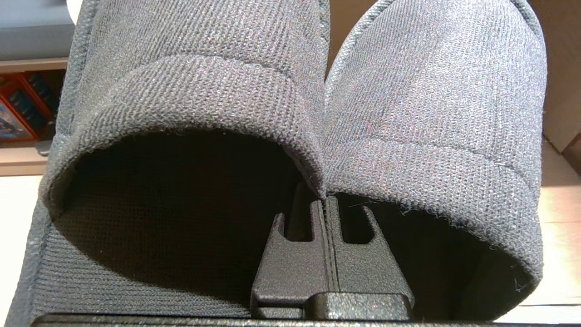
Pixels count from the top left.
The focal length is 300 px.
If you stretched a string from the surface at 40,116 straight to the surface at 430,26, how long would it be? (in cm) -> ~138.8 centimeters.
depth of the surface at 430,26
(in cm) -> ~14.0 centimeters.
How far off is the surface at 9,272 from whoever took this picture? (in cm) -> ~81.8 centimeters.
Tell me the distance between the camera and the surface at 40,116. (in cm) -> ~108.7 centimeters.
Which of the surface at 39,111 and the surface at 25,38 is at the greater distance from the camera? -> The surface at 39,111.
The surface at 560,20 — depth? (in cm) -> ~94.9 centimeters.
Tell me how far into the scene the surface at 398,53 sits, measured from the camera. (in cm) -> ~13.7 centimeters.
